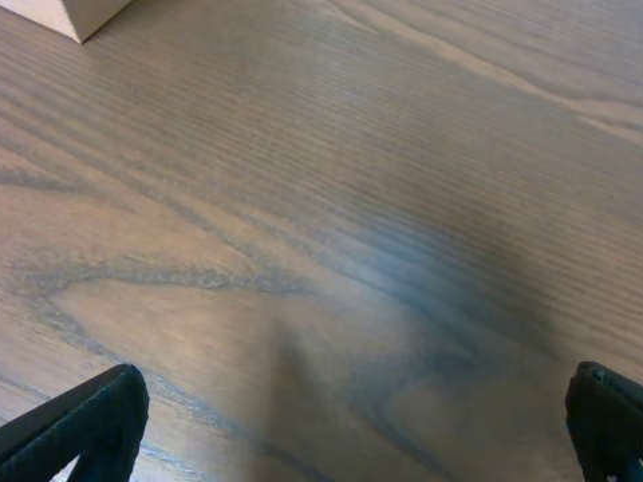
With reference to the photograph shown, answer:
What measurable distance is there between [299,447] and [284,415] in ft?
0.043

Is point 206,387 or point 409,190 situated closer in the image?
point 206,387

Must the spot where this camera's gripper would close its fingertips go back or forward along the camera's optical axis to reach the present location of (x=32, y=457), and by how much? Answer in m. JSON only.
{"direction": "back", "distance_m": 0.028}

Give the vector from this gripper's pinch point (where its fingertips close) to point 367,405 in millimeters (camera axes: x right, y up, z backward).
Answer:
(12, -32, -80)

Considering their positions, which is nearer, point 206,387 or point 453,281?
point 206,387

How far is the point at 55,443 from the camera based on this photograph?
7.2 cm

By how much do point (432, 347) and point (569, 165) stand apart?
14.6 cm

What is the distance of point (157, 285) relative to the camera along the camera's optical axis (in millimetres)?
188

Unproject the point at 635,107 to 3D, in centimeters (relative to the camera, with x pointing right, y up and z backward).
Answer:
(21.3, 9.0, -27.7)

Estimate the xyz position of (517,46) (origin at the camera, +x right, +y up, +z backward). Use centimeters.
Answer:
(13.6, 13.5, -29.0)

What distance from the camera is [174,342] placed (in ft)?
0.585

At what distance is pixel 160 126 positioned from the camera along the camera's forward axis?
224 millimetres

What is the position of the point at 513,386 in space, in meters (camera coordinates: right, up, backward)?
(0.084, -0.064, -0.184)

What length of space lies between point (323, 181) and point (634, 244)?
17.4cm

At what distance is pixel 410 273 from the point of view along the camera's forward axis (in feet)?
0.667

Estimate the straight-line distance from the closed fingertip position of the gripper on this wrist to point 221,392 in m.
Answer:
0.092

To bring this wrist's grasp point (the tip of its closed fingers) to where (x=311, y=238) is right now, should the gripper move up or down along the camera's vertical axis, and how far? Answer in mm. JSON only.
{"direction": "up", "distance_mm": 35}

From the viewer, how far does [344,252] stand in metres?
0.205

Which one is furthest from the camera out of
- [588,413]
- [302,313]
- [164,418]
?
[302,313]

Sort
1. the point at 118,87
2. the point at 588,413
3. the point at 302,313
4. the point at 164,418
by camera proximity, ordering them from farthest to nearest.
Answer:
the point at 118,87
the point at 302,313
the point at 164,418
the point at 588,413

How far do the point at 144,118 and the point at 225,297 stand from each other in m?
0.106

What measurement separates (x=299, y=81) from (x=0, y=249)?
165 mm

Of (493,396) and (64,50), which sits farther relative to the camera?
(64,50)

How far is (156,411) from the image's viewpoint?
16.6 centimetres

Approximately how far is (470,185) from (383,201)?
52 millimetres

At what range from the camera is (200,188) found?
21.1 centimetres

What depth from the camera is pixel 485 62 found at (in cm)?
27.9
